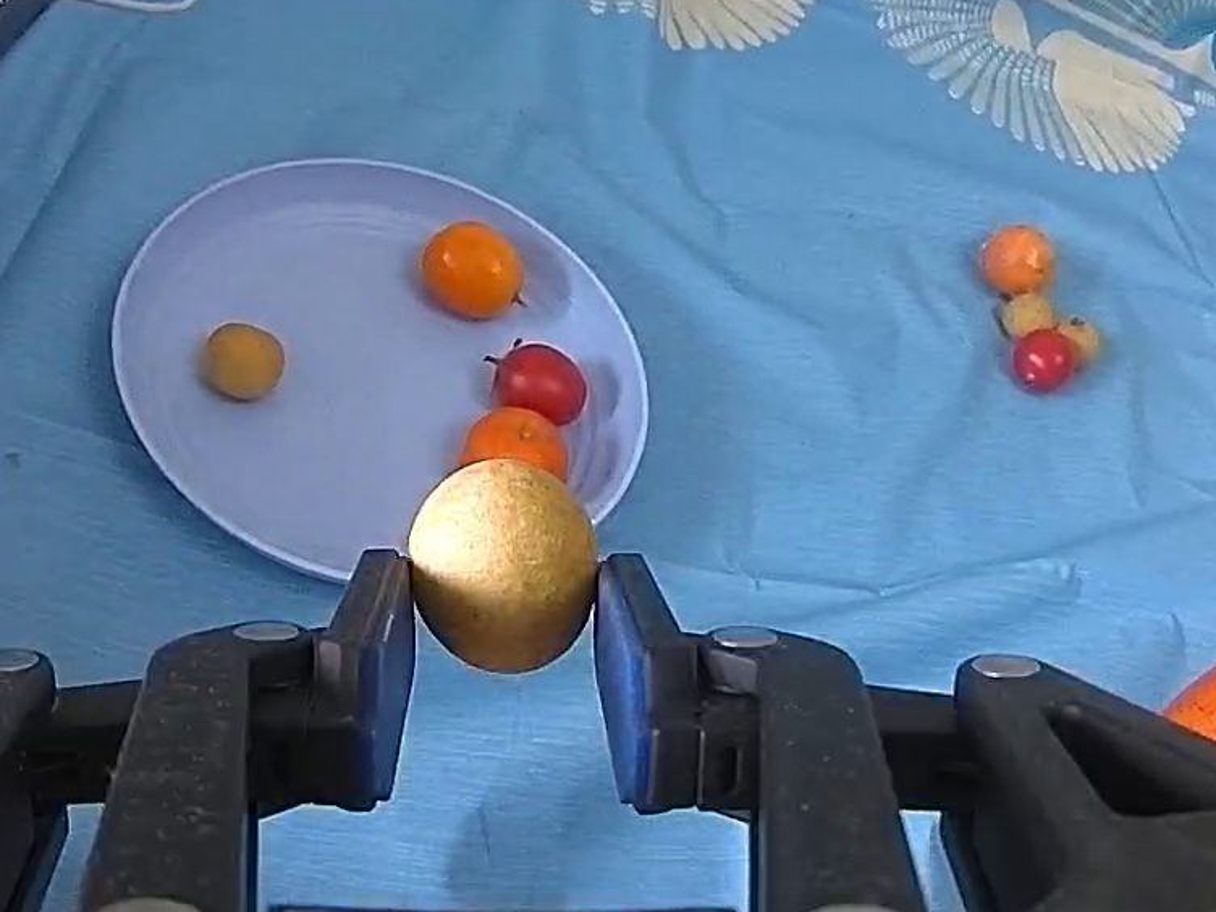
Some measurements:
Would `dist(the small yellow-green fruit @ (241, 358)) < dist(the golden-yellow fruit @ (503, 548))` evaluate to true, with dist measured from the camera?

no

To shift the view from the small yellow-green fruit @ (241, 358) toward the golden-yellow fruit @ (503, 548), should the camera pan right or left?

right

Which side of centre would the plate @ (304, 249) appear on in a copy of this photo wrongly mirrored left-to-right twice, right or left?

left

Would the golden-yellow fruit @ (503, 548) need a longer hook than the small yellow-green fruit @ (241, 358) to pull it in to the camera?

no

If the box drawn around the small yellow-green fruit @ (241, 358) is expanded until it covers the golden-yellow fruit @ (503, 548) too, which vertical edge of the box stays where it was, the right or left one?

left

